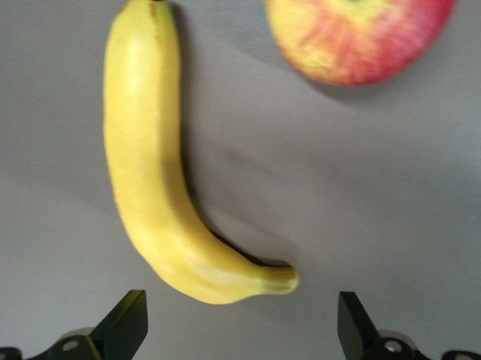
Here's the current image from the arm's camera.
<question>sideways offset the streaked apple near <362, 28> vs gripper
[centimeters] Count left as positive.</question>
<answer>-4.6</answer>
<question>How far do the fingertips need to slide left or right to match up with the banana near <148, 165> (centimeters)? Count left as positive.</question>
<answer>+5.3</answer>
<question>How far forward is the banana near <148, 165>, measured from the fingertips along where the gripper points (centimeters)?</question>
<answer>2.0</answer>
